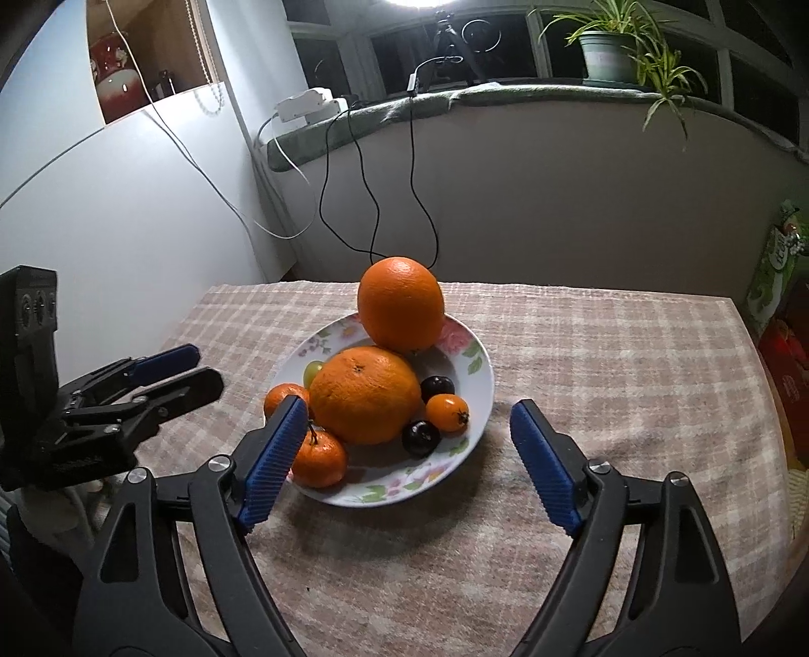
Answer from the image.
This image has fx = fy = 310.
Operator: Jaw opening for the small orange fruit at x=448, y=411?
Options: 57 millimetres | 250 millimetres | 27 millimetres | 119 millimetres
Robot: 27 millimetres
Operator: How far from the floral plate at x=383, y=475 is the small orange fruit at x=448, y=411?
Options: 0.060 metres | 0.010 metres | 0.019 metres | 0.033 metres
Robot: 0.060 metres
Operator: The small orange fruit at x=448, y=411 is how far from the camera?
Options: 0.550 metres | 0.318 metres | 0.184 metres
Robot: 0.184 metres
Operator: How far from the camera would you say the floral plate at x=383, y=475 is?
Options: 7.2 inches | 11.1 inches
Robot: 7.2 inches
